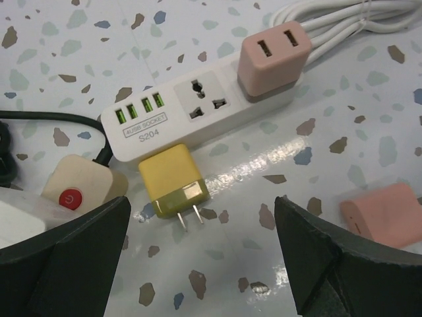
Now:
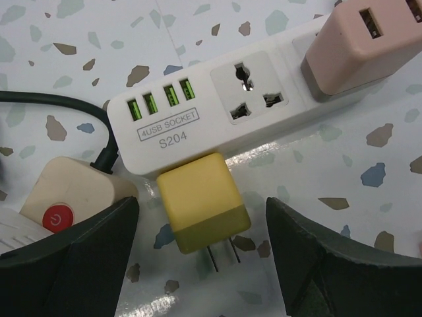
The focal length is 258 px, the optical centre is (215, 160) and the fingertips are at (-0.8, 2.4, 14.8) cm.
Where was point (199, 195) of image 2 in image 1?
[169, 174]
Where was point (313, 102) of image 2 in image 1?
[247, 103]
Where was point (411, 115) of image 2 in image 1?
[328, 111]
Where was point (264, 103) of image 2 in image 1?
[213, 106]
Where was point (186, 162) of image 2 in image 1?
[159, 151]
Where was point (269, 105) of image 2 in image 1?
[217, 107]
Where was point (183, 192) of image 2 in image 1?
[157, 172]
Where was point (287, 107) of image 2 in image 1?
[229, 107]
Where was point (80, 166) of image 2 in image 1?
[86, 161]
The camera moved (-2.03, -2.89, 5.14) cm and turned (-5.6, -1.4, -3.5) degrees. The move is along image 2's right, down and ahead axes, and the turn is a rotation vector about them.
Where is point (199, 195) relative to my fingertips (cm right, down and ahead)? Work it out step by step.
Match in image 1: (169, 174)
Lens distortion: small
With the camera's turn undone = (169, 174) rotated by (5.6, 1.4, 3.5) degrees = (175, 146)
Shift in y = 146 − 195 = -49 px
Pixels from centre = 146 − 160 = -14 px
Depth = (focal length × move down − pixels from centre × move ahead) ÷ shift = (258 × (-2.89) − (-14) × 5.14) ÷ (-49) = (-745.62 − (-71.96)) ÷ (-49) = -673.66 ÷ (-49) = 13.7 cm
Right of the camera = (x − centre x) × depth ÷ focal length = (199 − 215) × 13.7 ÷ 258 = -0.8 cm
Down from the camera = (y − centre y) × depth ÷ focal length = (195 − 160) × 13.7 ÷ 258 = 1.9 cm
From the fingertips = (right, down, depth) − fingertips = (-0.8, 1.9, 13.7) − (-0.8, 2.4, 14.8) = (0.0, -0.5, -1.1) cm
Between the fingers? maybe
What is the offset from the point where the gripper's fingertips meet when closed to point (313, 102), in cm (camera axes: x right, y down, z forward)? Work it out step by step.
Match in image 1: (247, 103)
Lens distortion: small
With the camera's turn undone = (247, 103) rotated by (5.6, 1.4, 3.5) degrees = (259, 78)
Shift in x = 259 − 313 = -54 px
Pixels from centre = 259 − 215 = 44 px
Depth = (focal length × move right − pixels from centre × move ahead) ÷ shift = (258 × (-2.03) − 44 × 5.14) ÷ (-54) = (-523.74 − 226.16) ÷ (-54) = -749.9 ÷ (-54) = 13.9 cm
Right of the camera = (x − centre x) × depth ÷ focal length = (313 − 215) × 13.9 ÷ 258 = 5.3 cm
Down from the camera = (y − centre y) × depth ÷ focal length = (102 − 160) × 13.9 ÷ 258 = -3.1 cm
From the fingertips = (right, down, depth) − fingertips = (5.3, -3.1, 13.9) − (-0.8, 2.4, 14.8) = (6.1, -5.5, -0.9) cm
Between the fingers? no
